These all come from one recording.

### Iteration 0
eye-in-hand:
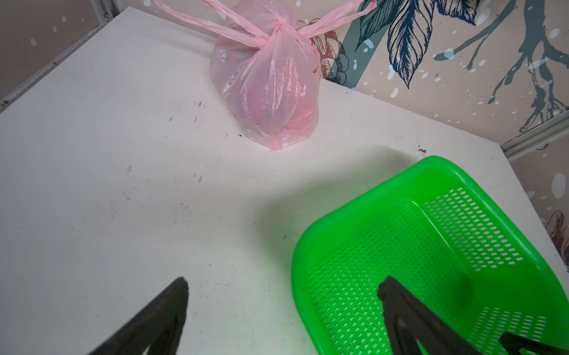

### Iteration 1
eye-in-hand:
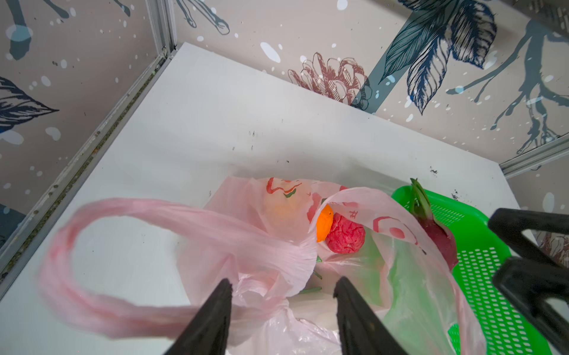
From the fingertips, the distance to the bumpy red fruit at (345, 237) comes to 0.28 m.
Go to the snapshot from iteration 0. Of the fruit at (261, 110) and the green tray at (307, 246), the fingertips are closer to the green tray.
